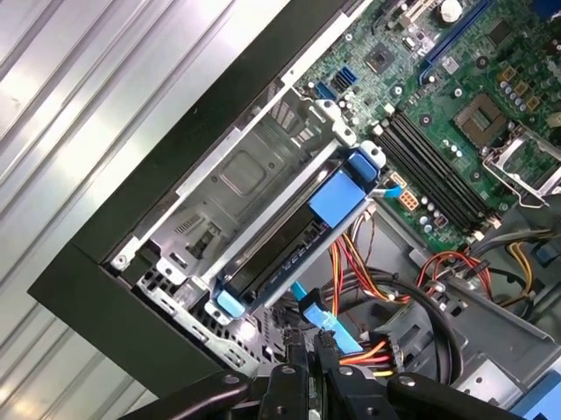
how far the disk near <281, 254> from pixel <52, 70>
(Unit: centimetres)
29.4 centimetres.
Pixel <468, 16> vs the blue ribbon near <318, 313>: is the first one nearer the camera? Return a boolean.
False
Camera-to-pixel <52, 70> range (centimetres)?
32.1 centimetres.
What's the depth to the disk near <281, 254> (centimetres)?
19.7 centimetres.
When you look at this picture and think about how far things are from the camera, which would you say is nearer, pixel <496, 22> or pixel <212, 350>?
Pixel <212, 350>.
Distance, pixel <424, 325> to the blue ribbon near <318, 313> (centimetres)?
18.0 centimetres.
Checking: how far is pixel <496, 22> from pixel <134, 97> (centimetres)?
35.2 centimetres.
